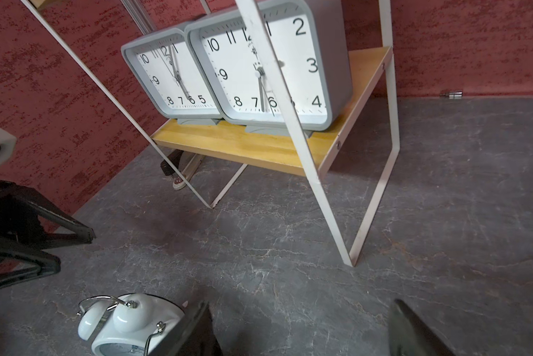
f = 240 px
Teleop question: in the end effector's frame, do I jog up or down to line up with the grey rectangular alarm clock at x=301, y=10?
up

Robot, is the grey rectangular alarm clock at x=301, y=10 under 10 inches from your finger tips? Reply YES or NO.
YES

